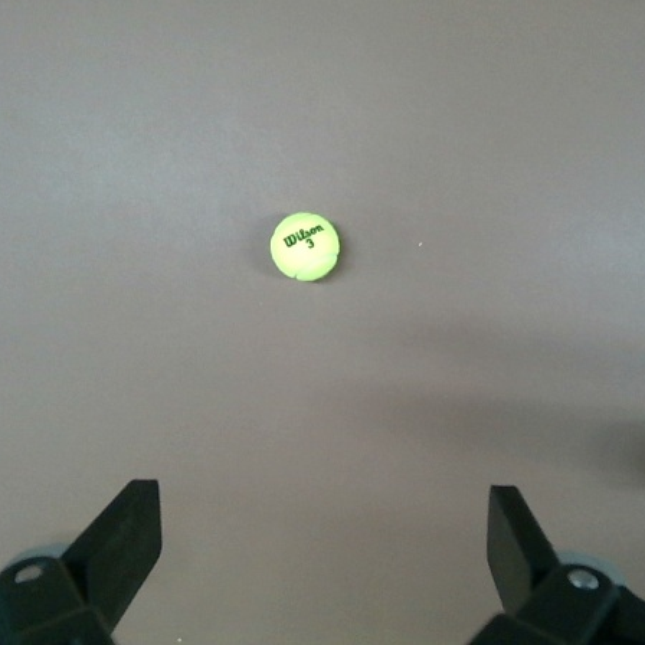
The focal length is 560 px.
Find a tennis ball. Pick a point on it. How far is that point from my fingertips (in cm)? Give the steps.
Where the fingertips would meet: pixel (325, 516), depth ≈ 16.4 cm
Tennis ball: pixel (305, 246), depth ≈ 54.2 cm
Ahead = object depth - fingertip depth = 54.2 - 16.4 = 37.8 cm
Right of the fingertips ≈ -4.2 cm
Down from the fingertips ≈ -11.9 cm
Distance = sqrt(ahead^2 + right^2 + down^2) = sqrt(37.8^2 + (-4.2)^2 + (-11.9)^2) = 39.9 cm
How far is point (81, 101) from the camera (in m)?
0.581
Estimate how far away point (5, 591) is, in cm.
10.2
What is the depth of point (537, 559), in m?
0.115
